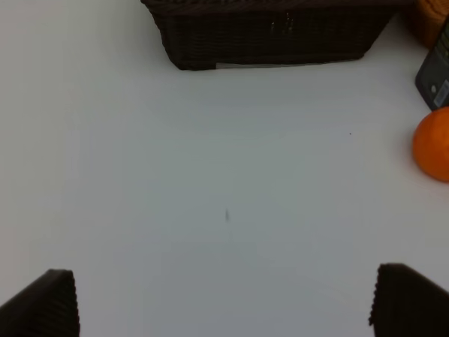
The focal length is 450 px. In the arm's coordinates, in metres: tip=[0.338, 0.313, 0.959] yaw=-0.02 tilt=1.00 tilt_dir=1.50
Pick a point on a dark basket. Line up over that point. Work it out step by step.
Dark basket: pixel (269, 39)
Spot straight below the gripper: below the picture
Gap right in the picture ≈ 0.081 m
Gap up in the picture ≈ 0.360 m
Picture right, in the arm's axes = (cos(yaw), sin(yaw)) = (cos(-0.02), sin(-0.02)) = (1.000, -0.020)
Picture up, in the arm's axes = (-sin(yaw), cos(yaw)) = (0.020, 1.000)
Move = gap right * picture right + gap up * picture up = 0.081 * (1.000, -0.020) + 0.360 * (0.020, 1.000) = (0.088, 0.358) m
New position = tip + move = (0.338, 0.313) + (0.088, 0.358) = (0.426, 0.671) m
Length of the move = sqrt(0.088^2 + 0.358^2) = 0.369 m
Lined up already (within 0.02 m)? 0.369 >= 0.02, so no
